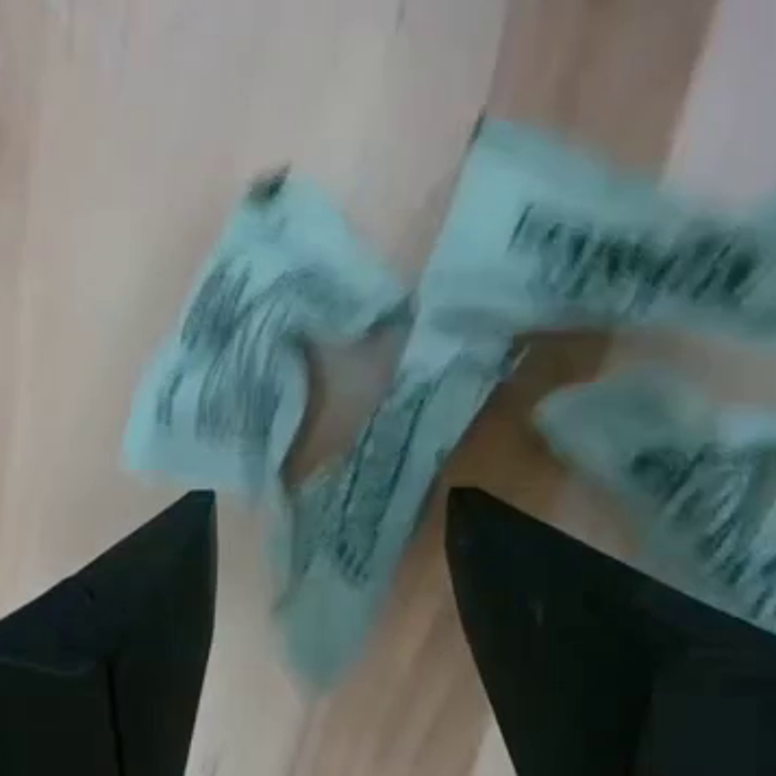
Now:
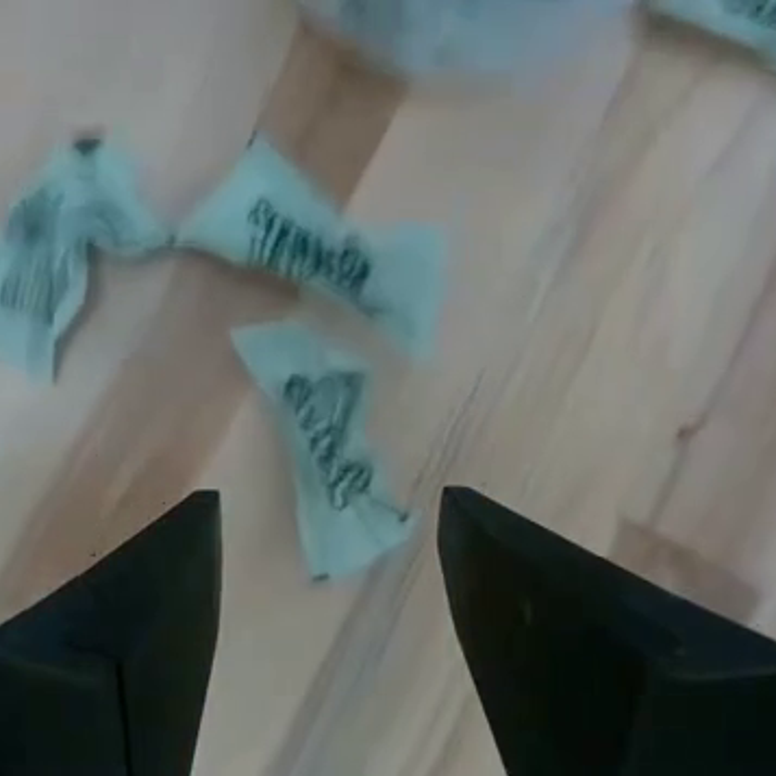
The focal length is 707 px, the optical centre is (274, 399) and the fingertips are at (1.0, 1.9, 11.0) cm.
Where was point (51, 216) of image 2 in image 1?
[238, 302]
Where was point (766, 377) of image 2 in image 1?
out of view
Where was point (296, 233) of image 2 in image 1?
[600, 243]
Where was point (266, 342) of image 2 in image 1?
[587, 412]
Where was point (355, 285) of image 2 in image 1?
[729, 293]
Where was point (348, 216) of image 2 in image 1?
[672, 193]
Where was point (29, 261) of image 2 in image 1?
[224, 369]
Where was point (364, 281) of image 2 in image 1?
[745, 283]
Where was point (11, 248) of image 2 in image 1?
[198, 357]
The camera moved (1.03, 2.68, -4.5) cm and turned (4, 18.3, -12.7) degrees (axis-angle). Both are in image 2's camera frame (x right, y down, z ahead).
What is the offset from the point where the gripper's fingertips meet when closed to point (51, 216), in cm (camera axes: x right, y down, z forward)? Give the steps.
Match in image 1: (238, 302)
Lens distortion: small
Without the rotation = (238, 302) rotated by (-4, -18.3, 12.7) degrees = (22, 315)
Parallax in y = 315 - 216 = 99 px
Pixels from centre = 315 - 399 = -84 px
Depth = (focal length * move down - pixels from centre * move ahead) / parallax = (707 * 2.68 - (-84) * (-4.5)) / 99 = (1894.76 - 378) / 99 = 1516.76 / 99 = 15.3 cm
Right of the camera = (x - centre x) * depth / focal length = (51 - 274) * 15.3 / 707 = -4.8 cm
Down from the camera = (y - centre y) * depth / focal length = (216 - 399) * 15.3 / 707 = -4.0 cm
From the fingertips = (right, down, depth) - fingertips = (-4.8, -4.0, 15.3) - (1.0, 1.9, 11.0) = (-5.8, -5.9, 4.3) cm
Is that point where the fingertips would close? no
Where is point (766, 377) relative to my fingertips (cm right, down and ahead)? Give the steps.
Match in image 1: out of view, so can't triangulate
Depth: about 16.2 cm
Right of the camera = (x - centre x) * depth / focal length = (766 - 274) * 16.2 / 707 = 11.3 cm
Down from the camera = (y - centre y) * depth / focal length = (377 - 399) * 16.2 / 707 = -0.5 cm
From the fingertips = (right, down, depth) - fingertips = (11.3, -0.5, 16.2) - (1.0, 1.9, 11.0) = (10.3, -2.4, 5.2) cm
Is that point where the fingertips would close? no
